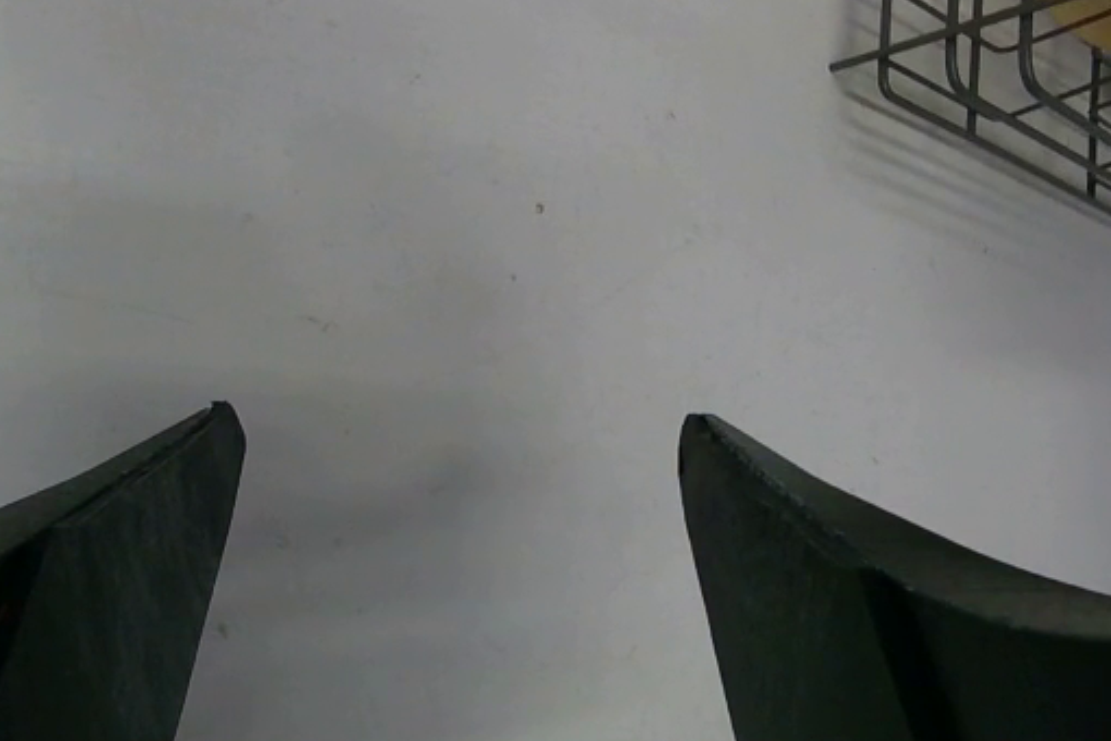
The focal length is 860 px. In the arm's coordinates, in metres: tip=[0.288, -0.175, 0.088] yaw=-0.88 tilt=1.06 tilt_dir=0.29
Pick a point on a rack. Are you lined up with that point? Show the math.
Rack: pixel (974, 57)
Where the gripper would land, going straight down: (292, 408)
Gap right in the picture ≈ 0.312 m
Gap up in the picture ≈ 0.152 m
Picture right, in the arm's axes = (cos(yaw), sin(yaw)) = (cos(-0.88), sin(-0.88)) = (0.637, -0.771)
Picture up, in the arm's axes = (-sin(yaw), cos(yaw)) = (0.771, 0.637)
Move = gap right × picture right + gap up × picture up = 0.312 × (0.637, -0.771) + 0.152 × (0.771, 0.637) = (0.316, -0.144) m
Goal = tip + move = (0.288, -0.175) + (0.316, -0.144) = (0.604, -0.319) m
Length of the move = √(0.316² + (-0.144)²) = 0.347 m
Lined up (within 0.02 m)? 0.347 ≥ 0.02, so no
